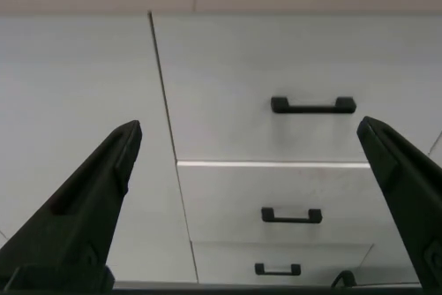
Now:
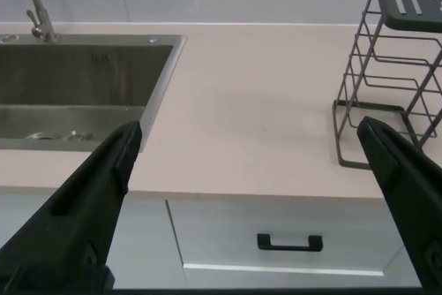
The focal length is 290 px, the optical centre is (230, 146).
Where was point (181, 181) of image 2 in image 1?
out of view
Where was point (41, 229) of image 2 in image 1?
on the gripper
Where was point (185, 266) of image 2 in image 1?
[180, 163]
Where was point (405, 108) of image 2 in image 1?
out of view
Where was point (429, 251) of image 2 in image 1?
on the gripper
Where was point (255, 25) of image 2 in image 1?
out of view
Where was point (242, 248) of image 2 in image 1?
[250, 120]
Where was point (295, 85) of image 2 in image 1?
out of view
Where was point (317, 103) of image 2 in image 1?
out of view
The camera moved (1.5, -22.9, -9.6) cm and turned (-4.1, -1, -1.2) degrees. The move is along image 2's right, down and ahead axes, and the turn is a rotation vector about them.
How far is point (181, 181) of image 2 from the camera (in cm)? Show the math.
Same point in image 1: out of view, so can't triangulate
Depth by eye ~ 36.3 cm
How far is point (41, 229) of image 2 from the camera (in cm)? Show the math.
Same point in image 1: it moves with the camera, so can't triangulate
Depth by eye ~ 7.3 cm
